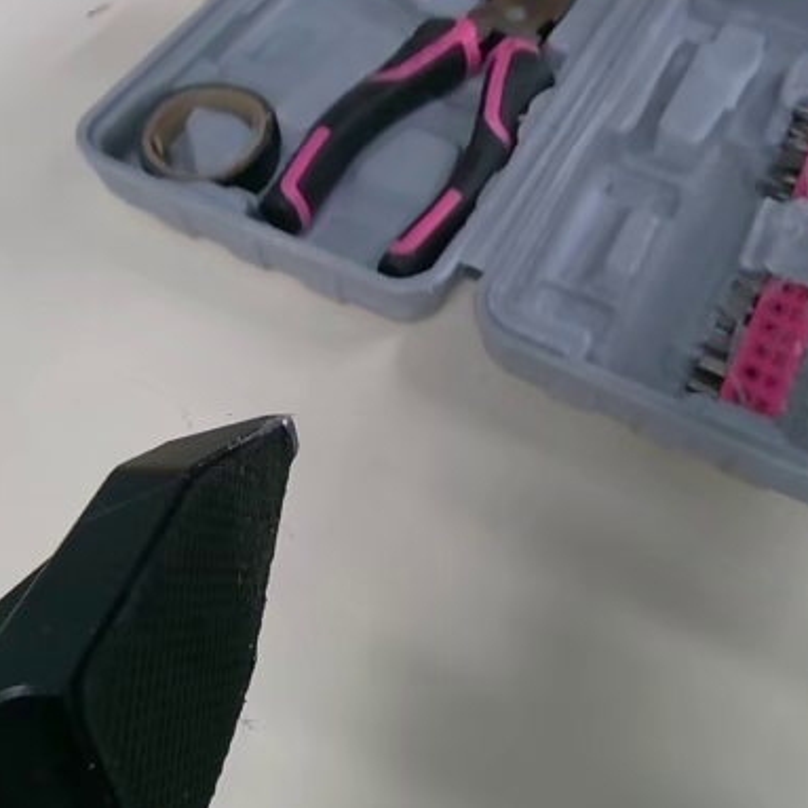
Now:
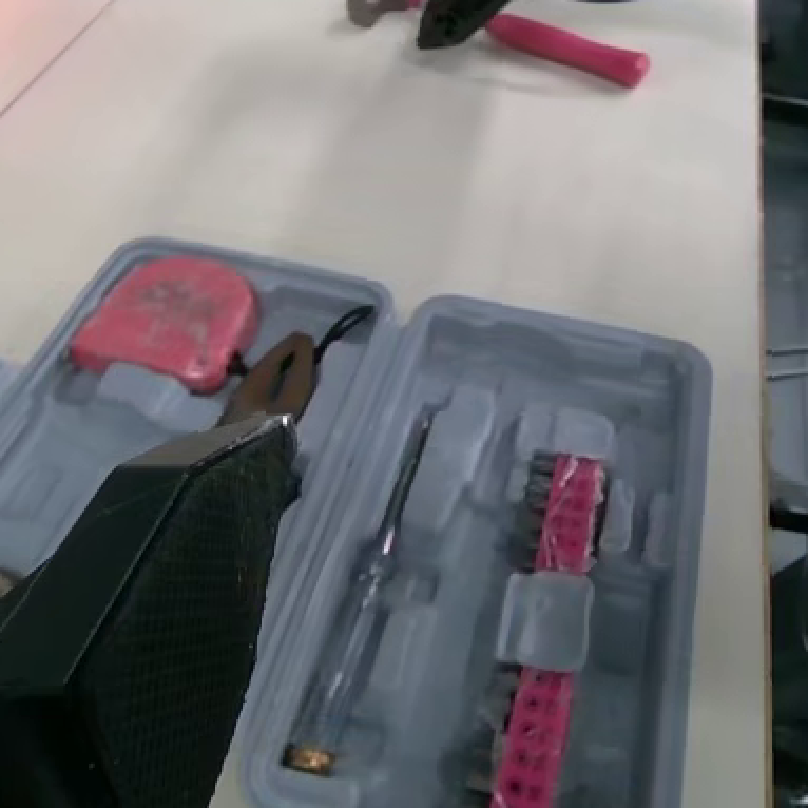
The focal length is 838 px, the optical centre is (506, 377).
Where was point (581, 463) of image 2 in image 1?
out of view
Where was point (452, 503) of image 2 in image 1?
[711, 122]
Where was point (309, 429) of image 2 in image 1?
[566, 32]
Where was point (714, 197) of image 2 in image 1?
out of view
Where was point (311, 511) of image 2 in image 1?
[565, 98]
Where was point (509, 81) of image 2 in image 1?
out of view
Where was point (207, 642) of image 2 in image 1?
on the gripper
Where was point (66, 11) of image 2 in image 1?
out of view
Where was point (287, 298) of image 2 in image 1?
out of view
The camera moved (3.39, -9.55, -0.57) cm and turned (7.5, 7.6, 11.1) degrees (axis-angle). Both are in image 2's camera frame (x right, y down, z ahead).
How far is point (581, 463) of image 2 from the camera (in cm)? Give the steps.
Same point in image 1: out of view, so can't triangulate
Estimated depth ≈ 29.6 cm
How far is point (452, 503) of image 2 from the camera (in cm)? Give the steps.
Same point in image 1: (711, 122)
Lens distortion: small
Corrected for the turn = (711, 122) rotated by (-7.5, -7.6, -11.1) degrees = (553, 219)
Disparity in y = 219 - 503 = -284 px
Pixels from centre = 219 - 377 = -158 px
Depth = (focal length × move down - pixels from centre × move ahead) / disparity = (838 × (-9.55) - (-158) × (-0.57)) / (-284) = (-8002.9 - 90.06) / (-284) = -8092.96 / (-284) = 28.5 cm
